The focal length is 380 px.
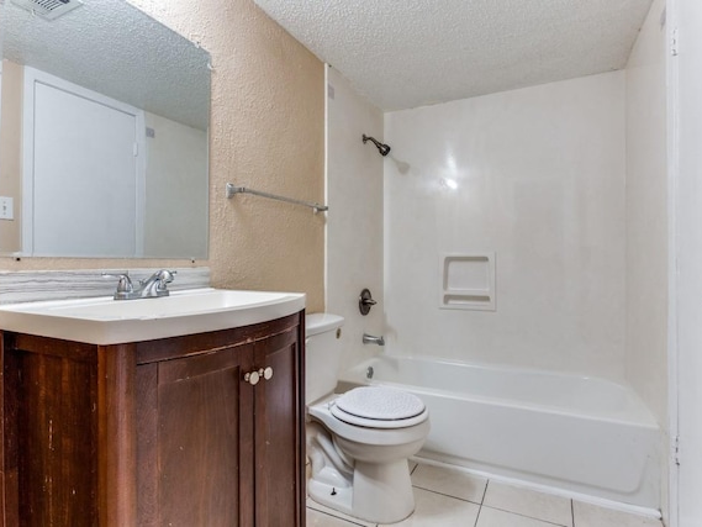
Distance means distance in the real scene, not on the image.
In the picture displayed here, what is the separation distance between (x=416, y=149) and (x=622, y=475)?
6.98 feet

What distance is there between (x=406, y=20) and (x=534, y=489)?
7.21 feet

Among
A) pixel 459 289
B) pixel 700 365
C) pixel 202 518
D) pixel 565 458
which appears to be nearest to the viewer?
pixel 202 518

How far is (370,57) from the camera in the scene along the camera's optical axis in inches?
78.7

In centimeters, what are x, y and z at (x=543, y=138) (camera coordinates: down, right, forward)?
(-76, 118, 227)

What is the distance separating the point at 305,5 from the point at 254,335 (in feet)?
4.73

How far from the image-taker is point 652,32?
1.54 m

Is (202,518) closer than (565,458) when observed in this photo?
Yes

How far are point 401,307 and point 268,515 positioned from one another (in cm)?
183

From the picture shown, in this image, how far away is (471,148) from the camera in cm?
246

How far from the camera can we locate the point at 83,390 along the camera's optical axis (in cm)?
72

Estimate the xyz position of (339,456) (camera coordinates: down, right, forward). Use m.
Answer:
(0.87, -0.05, 1.71)

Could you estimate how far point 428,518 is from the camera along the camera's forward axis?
1.50 meters

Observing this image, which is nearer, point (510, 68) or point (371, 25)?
point (371, 25)

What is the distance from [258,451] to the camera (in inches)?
36.8

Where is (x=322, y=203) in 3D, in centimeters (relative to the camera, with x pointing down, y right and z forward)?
(-33, -15, 209)

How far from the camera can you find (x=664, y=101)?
1373mm

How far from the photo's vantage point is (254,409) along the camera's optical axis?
0.92 metres

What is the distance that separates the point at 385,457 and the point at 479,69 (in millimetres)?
2034

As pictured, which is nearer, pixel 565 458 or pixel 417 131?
pixel 565 458

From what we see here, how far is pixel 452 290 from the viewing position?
8.27 feet

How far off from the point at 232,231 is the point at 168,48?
2.15ft

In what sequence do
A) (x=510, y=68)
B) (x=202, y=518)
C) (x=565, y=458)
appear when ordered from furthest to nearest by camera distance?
(x=510, y=68) → (x=565, y=458) → (x=202, y=518)
